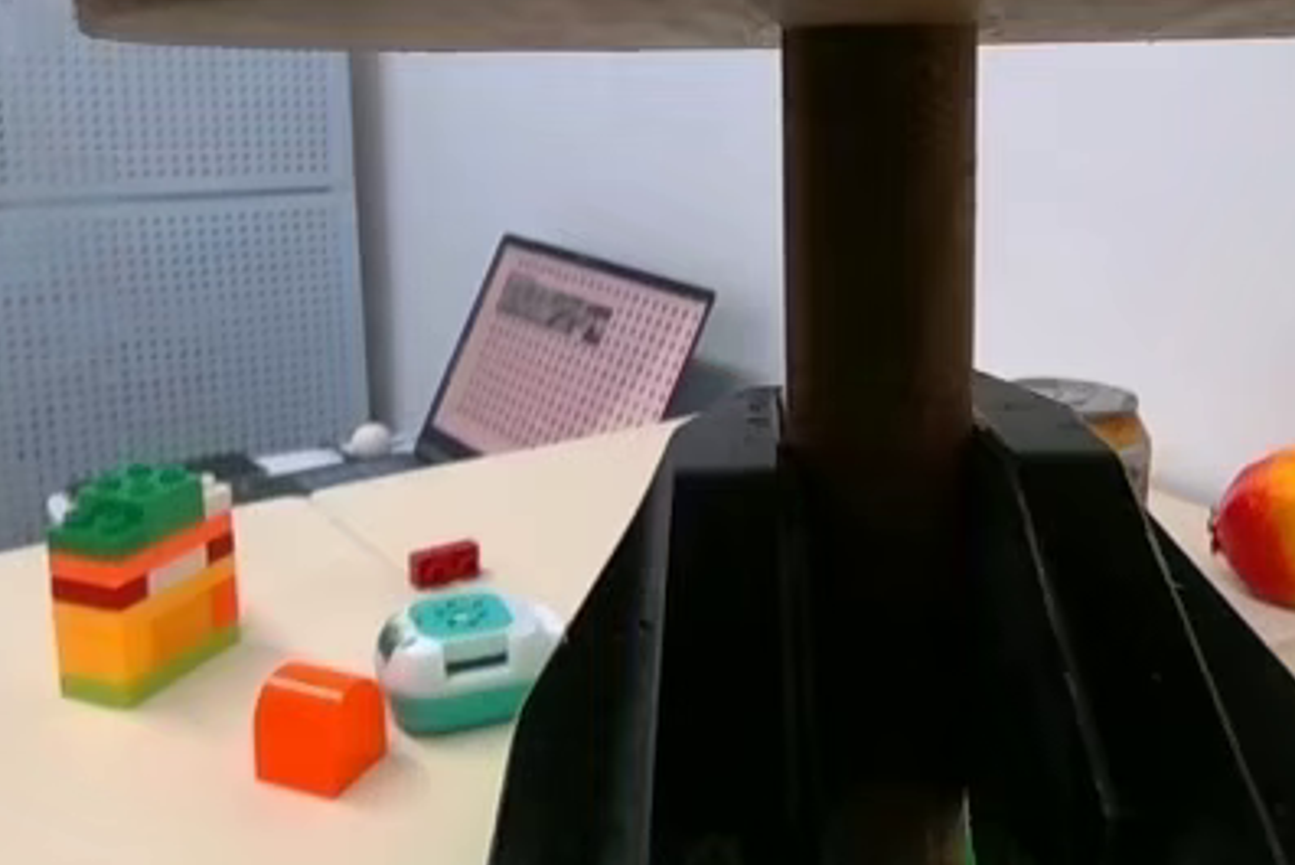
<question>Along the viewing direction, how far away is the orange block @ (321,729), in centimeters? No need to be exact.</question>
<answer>I'd estimate 45 cm.</answer>
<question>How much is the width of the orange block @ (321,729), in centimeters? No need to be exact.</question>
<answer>roughly 4 cm</answer>
